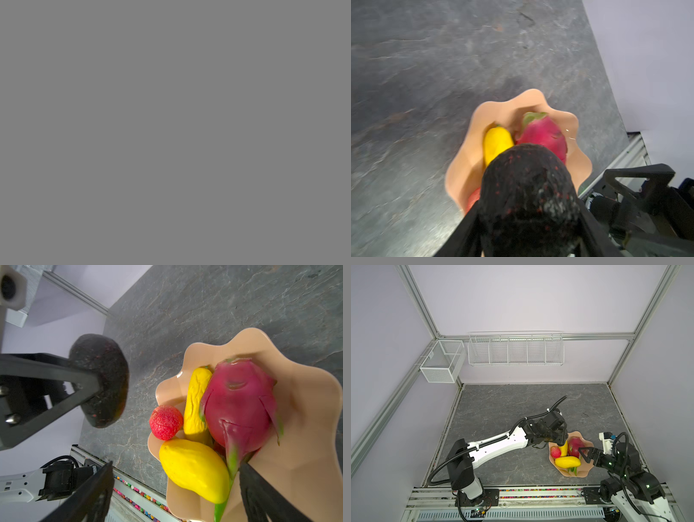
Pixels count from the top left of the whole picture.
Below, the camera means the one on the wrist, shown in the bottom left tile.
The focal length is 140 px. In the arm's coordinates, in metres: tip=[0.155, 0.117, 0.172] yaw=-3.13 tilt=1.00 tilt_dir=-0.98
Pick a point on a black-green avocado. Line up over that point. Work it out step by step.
Black-green avocado: at (104, 376)
Spot straight below the gripper: (225, 457)
Offset right in the picture: about -0.065 m
Offset up in the picture: about 0.072 m
Picture right, in the arm's axes = (cos(yaw), sin(yaw)) = (cos(-3.13), sin(-3.13)) = (-1.000, -0.012)
Picture up, in the arm's axes = (-sin(yaw), cos(yaw)) = (0.012, -1.000)
Move = offset right * picture right + offset up * picture up = -0.065 * (-1.000, -0.012) + 0.072 * (0.012, -1.000) = (0.066, -0.071) m
New position = tip + move = (0.155, 0.117) + (0.066, -0.071) = (0.221, 0.046) m
Length of the move = sqrt(0.066^2 + (-0.071)^2) = 0.097 m
Lined up already (within 0.02 m)? 0.097 >= 0.02, so no
